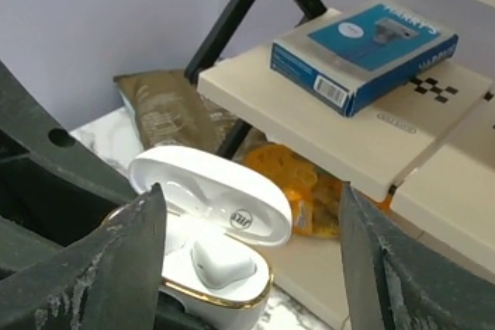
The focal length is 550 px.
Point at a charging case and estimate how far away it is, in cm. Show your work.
Position in the image: (228, 209)
Edges: (174, 299), (225, 158)
Apparent size = √((225 - 174)² + (299 - 158)²) = 150 px
Actual size ≈ 4.3 cm
Distance from the camera = focal length · actual size / apparent size = 550 · 4.3 / 150 = 15.8 cm
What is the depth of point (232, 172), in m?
0.17
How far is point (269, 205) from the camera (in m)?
0.16
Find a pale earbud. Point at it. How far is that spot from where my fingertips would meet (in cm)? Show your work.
Where the fingertips would meet: pixel (251, 205), depth ≈ 14.9 cm
Pale earbud: pixel (221, 261), depth ≈ 15.8 cm
Ahead = object depth - fingertip depth = 15.8 - 14.9 = 0.9 cm
Right of the fingertips ≈ -0.9 cm
Down from the fingertips ≈ 1.8 cm
Straight-line distance = √(ahead² + right² + down²) = √(0.9² + (-0.9)² + 1.8²) = 2.2 cm
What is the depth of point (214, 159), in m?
0.17
